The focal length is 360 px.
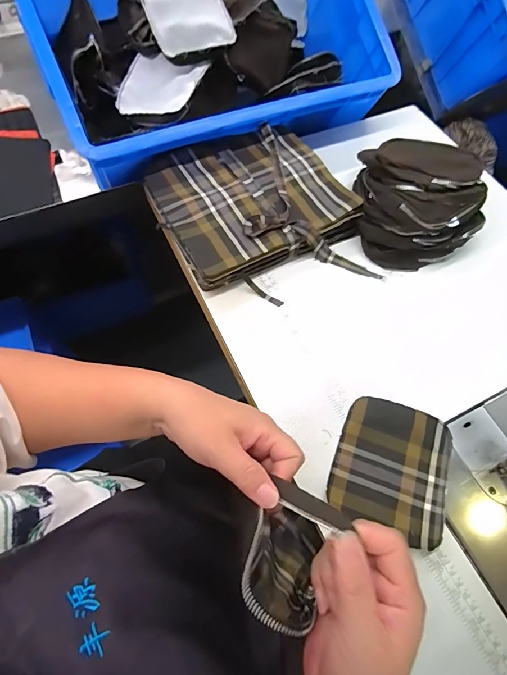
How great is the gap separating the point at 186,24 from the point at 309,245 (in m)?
0.352

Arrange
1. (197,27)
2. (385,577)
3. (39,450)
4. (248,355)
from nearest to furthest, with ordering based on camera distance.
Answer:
(385,577), (39,450), (248,355), (197,27)

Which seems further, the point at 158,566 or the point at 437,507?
the point at 437,507

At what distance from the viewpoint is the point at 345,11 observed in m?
0.631

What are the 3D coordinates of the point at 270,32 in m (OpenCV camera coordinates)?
(0.027, -0.495, 0.592)

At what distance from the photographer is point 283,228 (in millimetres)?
485

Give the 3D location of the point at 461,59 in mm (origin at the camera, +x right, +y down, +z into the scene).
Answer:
(428, -573, 752)

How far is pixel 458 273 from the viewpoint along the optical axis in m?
0.513

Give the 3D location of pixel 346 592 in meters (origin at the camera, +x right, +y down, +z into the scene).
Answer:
(0.056, 0.154, 0.220)

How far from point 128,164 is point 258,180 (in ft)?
0.628

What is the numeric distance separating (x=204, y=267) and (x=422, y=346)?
0.965ft

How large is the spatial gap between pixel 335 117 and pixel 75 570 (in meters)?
0.714

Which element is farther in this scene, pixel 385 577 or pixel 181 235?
pixel 181 235

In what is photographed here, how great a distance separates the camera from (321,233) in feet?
1.640

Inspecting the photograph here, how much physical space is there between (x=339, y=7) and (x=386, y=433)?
726mm

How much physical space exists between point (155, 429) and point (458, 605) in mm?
321

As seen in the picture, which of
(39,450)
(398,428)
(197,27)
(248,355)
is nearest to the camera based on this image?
(39,450)

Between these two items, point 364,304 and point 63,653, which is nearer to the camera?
point 63,653

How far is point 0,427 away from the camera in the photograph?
27.6 centimetres

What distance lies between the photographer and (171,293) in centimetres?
103.4

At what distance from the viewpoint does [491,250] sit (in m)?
0.521

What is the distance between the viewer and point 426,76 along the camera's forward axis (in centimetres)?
83.2

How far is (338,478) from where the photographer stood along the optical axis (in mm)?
382
